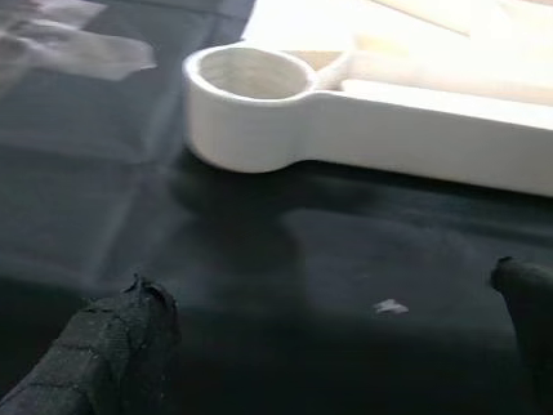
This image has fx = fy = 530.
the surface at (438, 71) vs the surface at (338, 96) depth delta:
45 millimetres
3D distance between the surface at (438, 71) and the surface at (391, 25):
168 millimetres
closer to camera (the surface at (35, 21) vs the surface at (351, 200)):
the surface at (351, 200)
